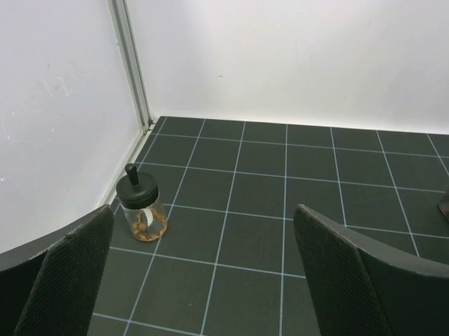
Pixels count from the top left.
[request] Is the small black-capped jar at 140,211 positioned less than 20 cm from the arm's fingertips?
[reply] No.
